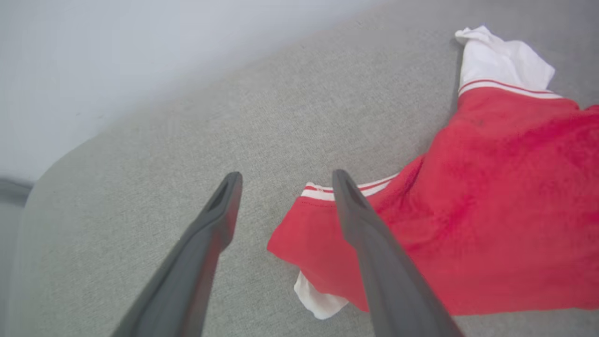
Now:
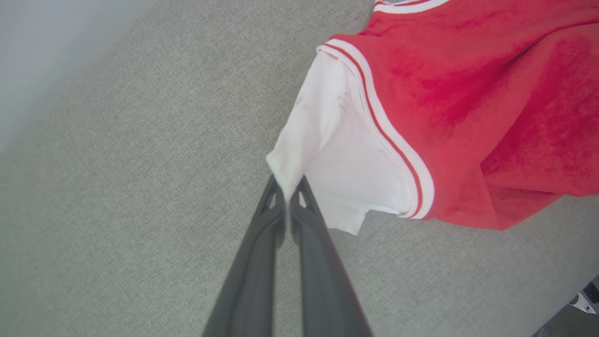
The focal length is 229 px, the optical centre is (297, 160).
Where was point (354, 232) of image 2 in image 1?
hidden
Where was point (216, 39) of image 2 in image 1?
[301, 85]
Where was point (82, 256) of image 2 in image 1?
[131, 224]
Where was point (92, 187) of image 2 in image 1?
[167, 169]
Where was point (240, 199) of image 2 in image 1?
[289, 205]
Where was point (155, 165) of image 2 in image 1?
[225, 162]
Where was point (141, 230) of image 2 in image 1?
[193, 212]
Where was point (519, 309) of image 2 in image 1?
out of view
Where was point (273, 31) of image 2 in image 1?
[346, 86]
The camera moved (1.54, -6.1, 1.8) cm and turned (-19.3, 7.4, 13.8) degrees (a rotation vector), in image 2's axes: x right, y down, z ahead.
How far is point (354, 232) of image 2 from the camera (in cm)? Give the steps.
In image 1: hidden, so can't triangulate
Depth ≈ 18.2 cm
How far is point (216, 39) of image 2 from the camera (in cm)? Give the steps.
In image 1: (301, 85)
Lens distortion: small
Corrected for the turn = (301, 85) rotated by (19.3, -7.4, -13.8) degrees = (237, -11)
Parallax in y = -11 - 39 = -50 px
Pixels from centre = -11 - 160 = -171 px
Depth = (focal length · move down - pixels from centre · move ahead) / parallax = (229 · (-6.1) - (-171) · 1.8) / (-50) = (-1396.9 - (-307.8)) / (-50) = -1089.1 / (-50) = 21.8 cm
